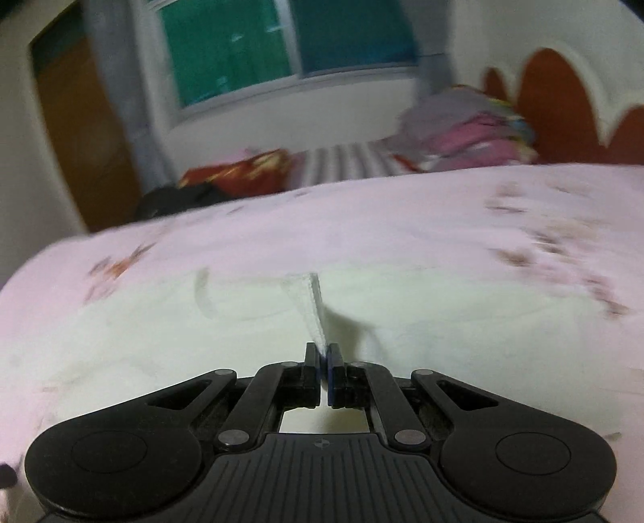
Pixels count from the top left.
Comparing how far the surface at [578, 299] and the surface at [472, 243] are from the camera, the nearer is the surface at [578, 299].
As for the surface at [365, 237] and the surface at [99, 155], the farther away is the surface at [99, 155].
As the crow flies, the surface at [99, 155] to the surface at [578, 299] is two hundred forty-five centimetres.
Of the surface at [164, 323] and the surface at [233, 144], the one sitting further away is the surface at [233, 144].
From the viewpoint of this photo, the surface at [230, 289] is thirty-one centimetres away.
